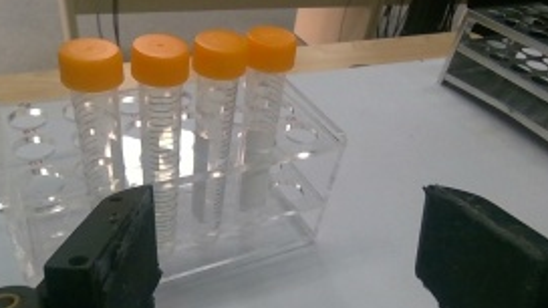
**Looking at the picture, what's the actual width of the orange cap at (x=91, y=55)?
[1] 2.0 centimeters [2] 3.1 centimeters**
[1] 2.0 centimeters

